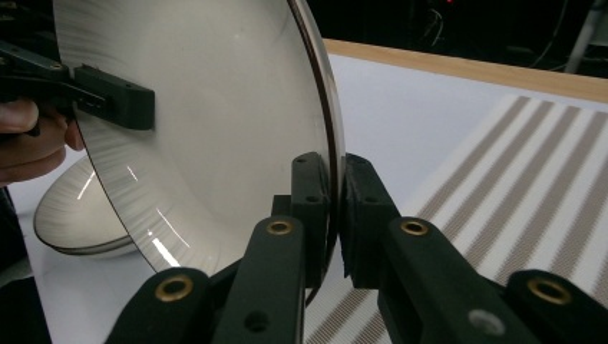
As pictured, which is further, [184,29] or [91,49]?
[91,49]

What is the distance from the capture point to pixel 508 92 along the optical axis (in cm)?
36.2

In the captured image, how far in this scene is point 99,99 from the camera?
0.161 m

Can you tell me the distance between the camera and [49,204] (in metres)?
0.313

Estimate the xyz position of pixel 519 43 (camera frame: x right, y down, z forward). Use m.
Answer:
(1.011, -0.599, 1.445)

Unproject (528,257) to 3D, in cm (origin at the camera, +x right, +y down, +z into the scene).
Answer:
(15.4, 5.9, 21.2)

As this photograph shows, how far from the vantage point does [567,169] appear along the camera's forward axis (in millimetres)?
262

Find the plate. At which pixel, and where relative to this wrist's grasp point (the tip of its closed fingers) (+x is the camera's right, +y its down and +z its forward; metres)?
(215,129), offset (-0.054, -0.028, 0.047)

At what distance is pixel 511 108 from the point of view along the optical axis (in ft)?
1.111

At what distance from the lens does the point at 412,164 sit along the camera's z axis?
303 millimetres

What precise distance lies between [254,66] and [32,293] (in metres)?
0.316

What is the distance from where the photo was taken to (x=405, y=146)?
0.324 m

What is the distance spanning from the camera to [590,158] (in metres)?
0.266

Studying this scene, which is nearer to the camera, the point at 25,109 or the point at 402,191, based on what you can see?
the point at 25,109

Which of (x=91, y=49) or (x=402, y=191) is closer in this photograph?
(x=91, y=49)

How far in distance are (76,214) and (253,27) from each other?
12.48 inches

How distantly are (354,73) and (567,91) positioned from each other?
0.262 m

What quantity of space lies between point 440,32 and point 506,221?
1857 mm
